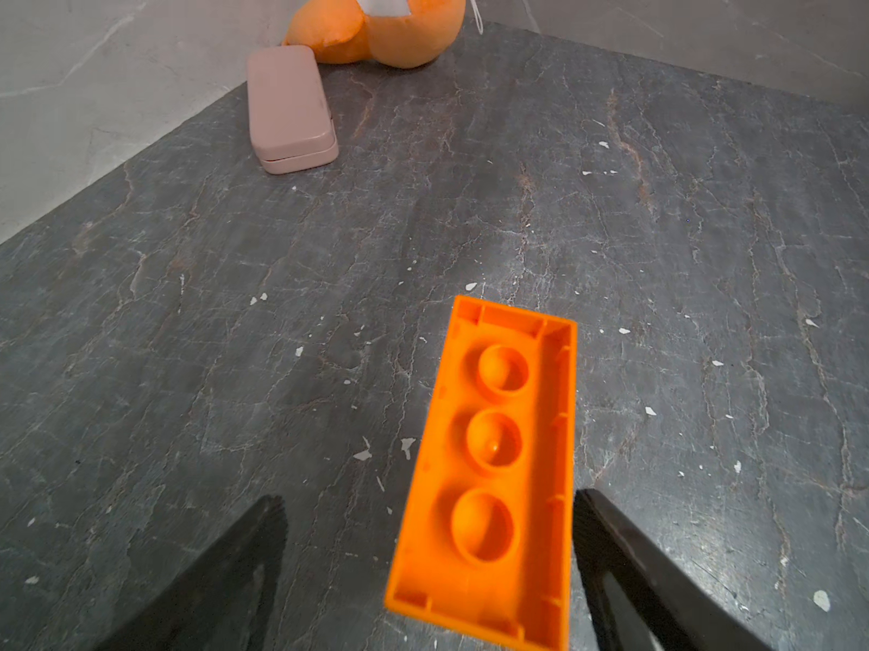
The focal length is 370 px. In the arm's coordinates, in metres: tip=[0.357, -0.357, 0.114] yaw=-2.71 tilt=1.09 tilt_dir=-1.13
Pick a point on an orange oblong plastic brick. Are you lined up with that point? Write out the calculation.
Orange oblong plastic brick: pixel (480, 566)
Going straight down, the gripper lands at: (430, 517)
Offset right in the picture ≈ 0.010 m
Offset up in the picture ≈ -0.011 m
Picture right, in the arm's axes = (cos(yaw), sin(yaw)) = (cos(-2.71), sin(-2.71)) = (-0.908, -0.418)
Picture up, in the arm's axes = (-sin(yaw), cos(yaw)) = (0.418, -0.908)
Move = offset right × picture right + offset up × picture up = 0.010 × (-0.908, -0.418) + (-0.011) × (0.418, -0.908) = (-0.014, 0.006) m
Target = tip + move = (0.357, -0.357) + (-0.014, 0.006) = (0.343, -0.351) m
Length of the move = √((-0.014)² + 0.006²) = 0.015 m
Lined up (within 0.02 m)? 0.015 < 0.02, so yes
